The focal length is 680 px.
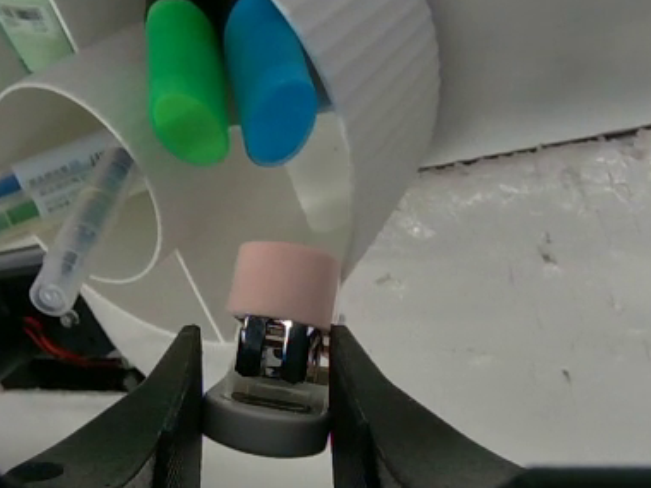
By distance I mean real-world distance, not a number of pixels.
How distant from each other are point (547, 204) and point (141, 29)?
5.98 inches

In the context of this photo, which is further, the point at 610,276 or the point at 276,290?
the point at 610,276

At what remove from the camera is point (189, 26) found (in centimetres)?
15.6

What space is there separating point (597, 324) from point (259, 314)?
0.179 m

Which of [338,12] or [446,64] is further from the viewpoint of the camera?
[446,64]

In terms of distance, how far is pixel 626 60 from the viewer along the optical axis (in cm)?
21.5

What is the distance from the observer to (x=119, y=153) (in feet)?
0.543

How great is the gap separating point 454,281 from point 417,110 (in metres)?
0.100

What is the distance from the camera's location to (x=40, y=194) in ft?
0.609

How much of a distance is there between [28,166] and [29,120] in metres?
0.013

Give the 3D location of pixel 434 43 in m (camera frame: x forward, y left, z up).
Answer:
(0.214, -0.034, 0.063)

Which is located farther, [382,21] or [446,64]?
[446,64]

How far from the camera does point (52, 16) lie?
187 millimetres

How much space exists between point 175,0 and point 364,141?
5.7 cm

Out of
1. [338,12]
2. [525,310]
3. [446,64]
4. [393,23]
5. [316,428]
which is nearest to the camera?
[316,428]

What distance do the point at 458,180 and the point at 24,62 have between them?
0.523ft

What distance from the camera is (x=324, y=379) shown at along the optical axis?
13.6cm

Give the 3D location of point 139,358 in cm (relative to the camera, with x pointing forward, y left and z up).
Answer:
(43.1, 12.1, -7.5)

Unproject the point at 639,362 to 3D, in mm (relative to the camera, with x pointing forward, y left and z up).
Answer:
(266, -121, -46)

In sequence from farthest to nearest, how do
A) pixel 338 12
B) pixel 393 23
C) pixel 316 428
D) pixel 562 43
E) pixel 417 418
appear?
pixel 562 43, pixel 393 23, pixel 338 12, pixel 316 428, pixel 417 418

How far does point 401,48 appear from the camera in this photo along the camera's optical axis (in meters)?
0.191

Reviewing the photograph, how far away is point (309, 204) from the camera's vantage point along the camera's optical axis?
10.45 inches

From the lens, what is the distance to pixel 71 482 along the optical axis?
0.071 metres
